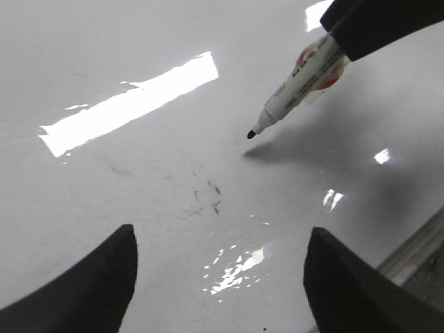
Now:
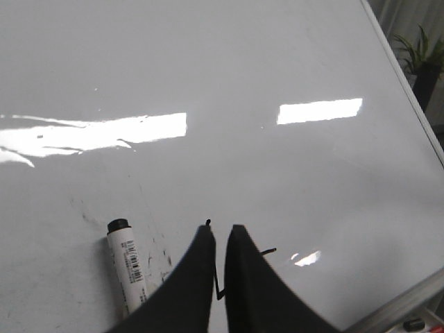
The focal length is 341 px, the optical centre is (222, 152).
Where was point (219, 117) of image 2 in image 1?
[226, 25]
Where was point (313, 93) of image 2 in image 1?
out of view
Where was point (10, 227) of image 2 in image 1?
[44, 199]
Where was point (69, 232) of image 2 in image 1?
[104, 188]
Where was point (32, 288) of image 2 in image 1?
[87, 250]
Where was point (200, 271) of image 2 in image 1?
on the gripper
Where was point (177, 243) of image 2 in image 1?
[220, 170]
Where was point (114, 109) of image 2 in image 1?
[108, 51]
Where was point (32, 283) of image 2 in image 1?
[86, 245]
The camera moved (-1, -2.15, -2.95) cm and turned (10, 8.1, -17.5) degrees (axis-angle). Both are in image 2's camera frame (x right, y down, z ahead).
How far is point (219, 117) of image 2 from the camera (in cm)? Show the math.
Match in image 1: (226, 25)
Lens distortion: small
Corrected for the turn = (226, 25) rotated by (-10, -8.1, 17.5) degrees = (207, 88)
Parallax in y = 88 − 117 = -29 px
Pixels from centre = 88 − 152 = -64 px
Depth = (focal length × move down − pixels from centre × move ahead) / parallax = (341 × (-2.15) − (-64) × (-2.95)) / (-29) = (-733.15 − 188.8) / (-29) = -921.95 / (-29) = 31.8 cm
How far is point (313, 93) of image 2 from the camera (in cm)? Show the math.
Match in image 1: out of view, so can't triangulate
Depth ≈ 41.6 cm
